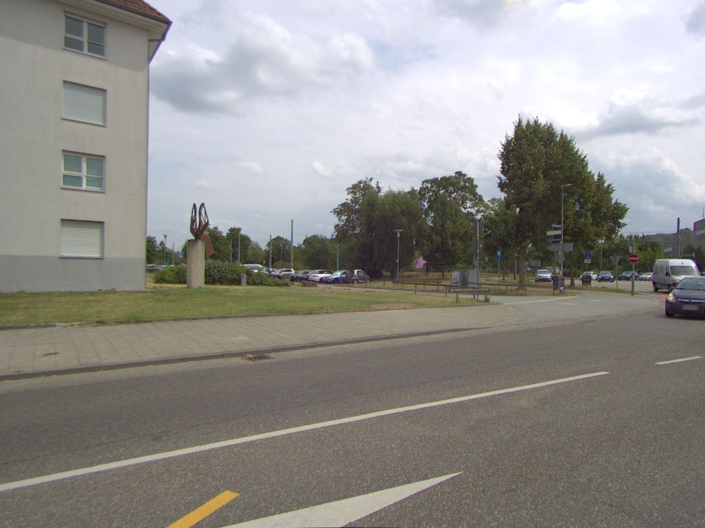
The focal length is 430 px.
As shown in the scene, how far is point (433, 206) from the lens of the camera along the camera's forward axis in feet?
164

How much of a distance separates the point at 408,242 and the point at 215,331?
137 ft

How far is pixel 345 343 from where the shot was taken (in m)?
9.36

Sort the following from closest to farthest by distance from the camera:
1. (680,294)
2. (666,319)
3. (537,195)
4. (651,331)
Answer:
1. (651,331)
2. (666,319)
3. (680,294)
4. (537,195)

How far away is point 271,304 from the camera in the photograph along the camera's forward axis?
46.8 ft

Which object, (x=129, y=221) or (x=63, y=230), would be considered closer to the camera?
(x=63, y=230)

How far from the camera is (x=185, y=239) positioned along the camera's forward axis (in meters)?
22.7

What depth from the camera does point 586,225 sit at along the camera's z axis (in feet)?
120

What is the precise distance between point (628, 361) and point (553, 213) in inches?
1043

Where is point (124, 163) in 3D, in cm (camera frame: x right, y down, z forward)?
(-991, -421, 1889)

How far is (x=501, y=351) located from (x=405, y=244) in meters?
42.7

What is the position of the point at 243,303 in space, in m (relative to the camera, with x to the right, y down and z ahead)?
(-3.59, 1.26, 14.23)

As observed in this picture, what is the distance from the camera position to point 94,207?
59.9ft

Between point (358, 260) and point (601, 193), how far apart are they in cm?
2713

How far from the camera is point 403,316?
1348 centimetres

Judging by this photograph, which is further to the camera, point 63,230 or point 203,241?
point 203,241

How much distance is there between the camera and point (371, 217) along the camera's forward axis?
5018 cm

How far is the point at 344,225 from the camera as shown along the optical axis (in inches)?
2343

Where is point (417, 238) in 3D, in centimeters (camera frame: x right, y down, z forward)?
(794, -302, 5337)

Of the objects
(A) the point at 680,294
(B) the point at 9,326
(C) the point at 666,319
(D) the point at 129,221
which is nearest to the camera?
(B) the point at 9,326

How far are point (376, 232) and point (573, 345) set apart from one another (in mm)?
41806

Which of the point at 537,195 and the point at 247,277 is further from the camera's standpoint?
the point at 247,277

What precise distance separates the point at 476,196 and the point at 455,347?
5254 cm
